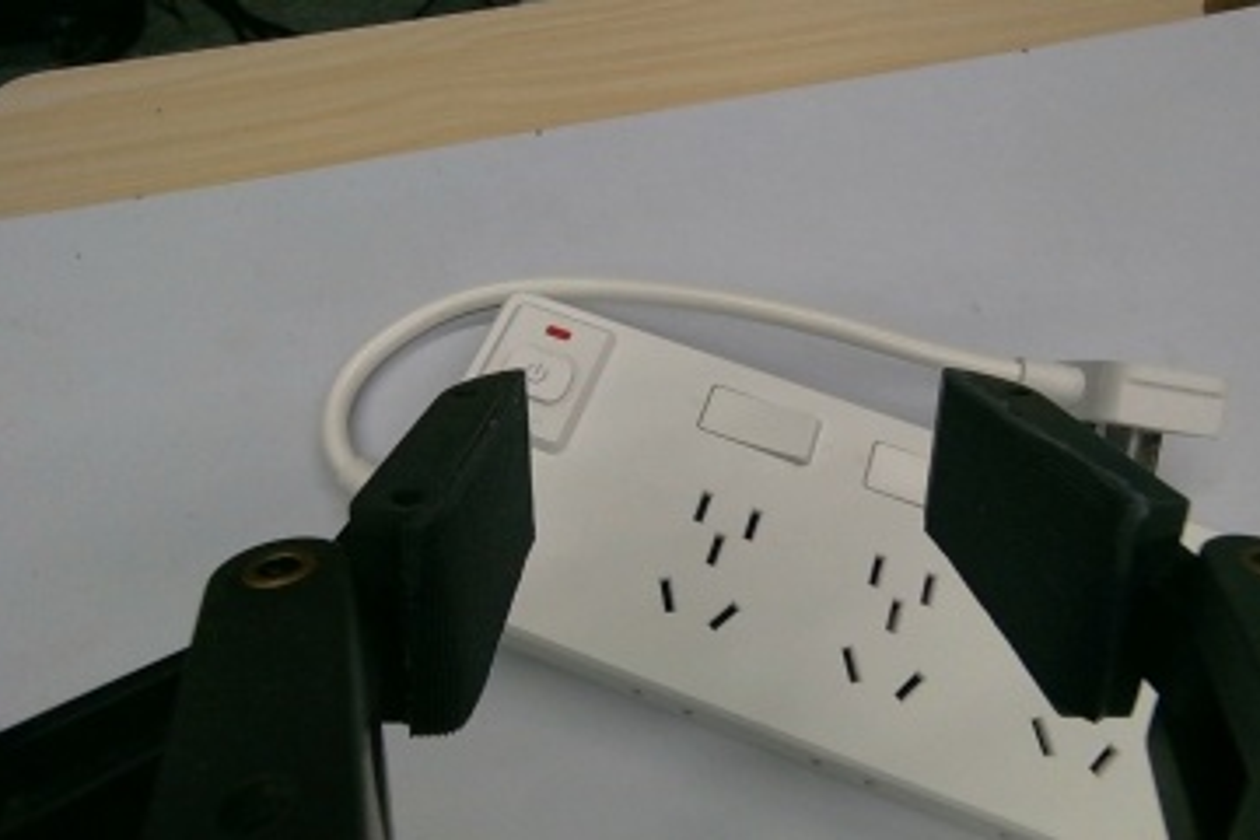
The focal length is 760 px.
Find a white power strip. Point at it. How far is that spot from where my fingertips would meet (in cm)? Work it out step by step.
Where the fingertips would meet: pixel (751, 463), depth ≈ 11.2 cm
White power strip: pixel (782, 579), depth ≈ 17.7 cm
Ahead = object depth - fingertip depth = 17.7 - 11.2 = 6.5 cm
Right of the fingertips ≈ 1.3 cm
Down from the fingertips ≈ 3.1 cm
Straight-line distance = √(ahead² + right² + down²) = √(6.5² + 1.3² + 3.1²) = 7.3 cm
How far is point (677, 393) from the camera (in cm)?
19.8
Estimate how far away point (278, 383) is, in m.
0.219
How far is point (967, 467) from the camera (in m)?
0.097
